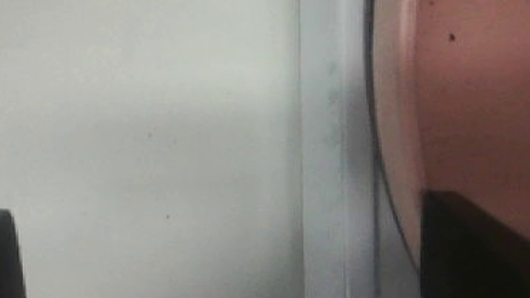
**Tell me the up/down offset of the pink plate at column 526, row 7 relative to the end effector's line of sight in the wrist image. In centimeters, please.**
2.6 cm up

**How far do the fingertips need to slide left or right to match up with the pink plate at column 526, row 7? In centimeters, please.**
7.3 cm to the right

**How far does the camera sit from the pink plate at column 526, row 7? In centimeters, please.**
16.4 cm

